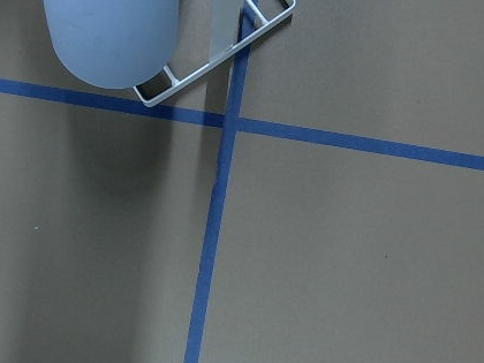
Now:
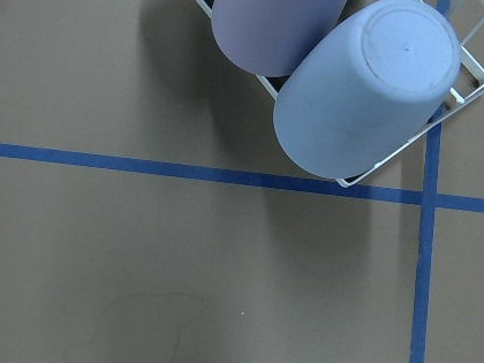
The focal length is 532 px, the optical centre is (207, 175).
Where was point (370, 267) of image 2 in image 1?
[167, 187]
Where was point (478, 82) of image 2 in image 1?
[287, 4]
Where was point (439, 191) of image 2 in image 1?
[241, 115]
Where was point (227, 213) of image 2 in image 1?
[29, 128]
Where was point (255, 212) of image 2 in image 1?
[57, 128]
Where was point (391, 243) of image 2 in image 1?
[189, 164]
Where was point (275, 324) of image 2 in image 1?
[69, 239]
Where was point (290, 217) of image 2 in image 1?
[92, 134]
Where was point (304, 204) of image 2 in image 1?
[107, 122]
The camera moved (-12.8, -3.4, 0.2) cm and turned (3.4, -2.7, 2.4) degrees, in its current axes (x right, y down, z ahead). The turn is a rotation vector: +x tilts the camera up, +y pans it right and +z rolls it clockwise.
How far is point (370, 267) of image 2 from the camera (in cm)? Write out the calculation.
Same point in image 1: (167, 187)
Lens distortion: small
Without the rotation = (167, 187) rotated by (-3.4, 2.7, -2.4) degrees = (193, 220)
Shift in x = 193 − 370 = -177 px
Pixels from centre = 193 − 207 = -14 px
Depth = (focal length × move right − pixels from centre × move ahead) / shift = (532 × (-12.8) − (-14) × 0.2) / (-177) = (-6809.6 − (-2.8)) / (-177) = -6806.8 / (-177) = 38.5 cm
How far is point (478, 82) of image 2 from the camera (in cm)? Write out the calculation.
Same point in image 1: (287, 4)
Lens distortion: small
Without the rotation = (287, 4) rotated by (-3.4, 2.7, -2.4) degrees = (305, 33)
Shift in x = 305 − 478 = -173 px
Pixels from centre = 305 − 207 = 98 px
Depth = (focal length × move right − pixels from centre × move ahead) / shift = (532 × (-12.8) − 98 × 0.2) / (-173) = (-6809.6 − 19.6) / (-173) = -6829.2 / (-173) = 39.5 cm
